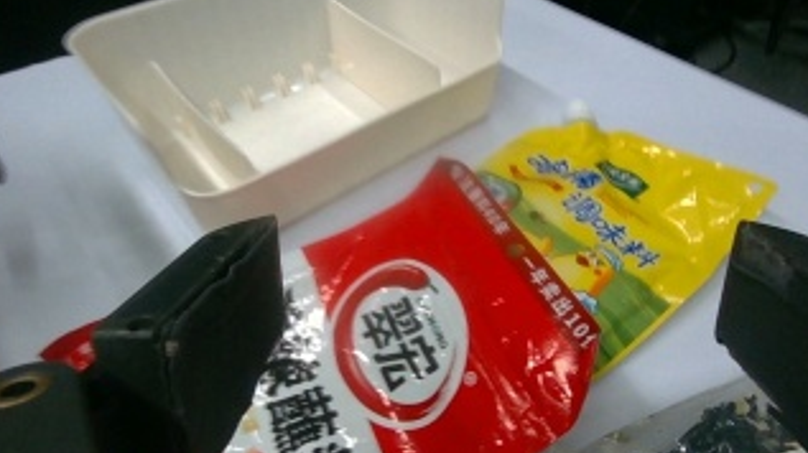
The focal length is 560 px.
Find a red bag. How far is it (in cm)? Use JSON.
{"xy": [416, 365], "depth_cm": 23.8}
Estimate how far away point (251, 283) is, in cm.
8.0
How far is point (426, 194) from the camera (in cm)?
29.6
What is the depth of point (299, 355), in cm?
25.5
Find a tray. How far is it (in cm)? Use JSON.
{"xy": [302, 85], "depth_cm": 42.5}
